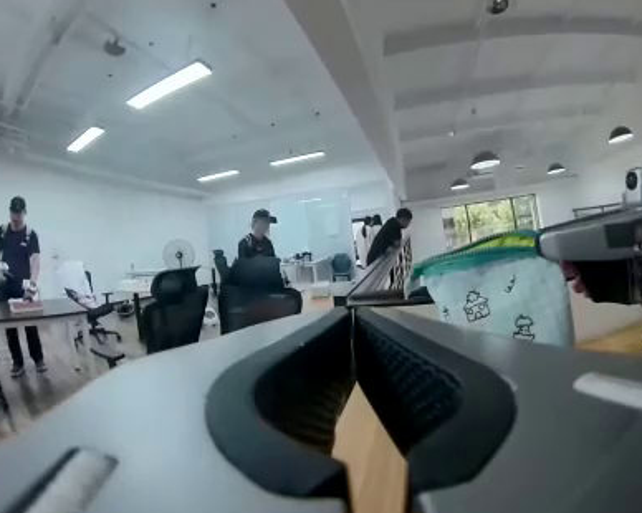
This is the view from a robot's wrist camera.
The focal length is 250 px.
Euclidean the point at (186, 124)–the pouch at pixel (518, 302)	5.65 meters
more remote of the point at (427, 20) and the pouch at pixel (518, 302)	the point at (427, 20)
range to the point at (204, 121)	4.25 meters
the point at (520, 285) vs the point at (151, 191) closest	the point at (520, 285)
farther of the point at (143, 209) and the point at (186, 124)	the point at (143, 209)
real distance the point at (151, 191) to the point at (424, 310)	6.36 meters
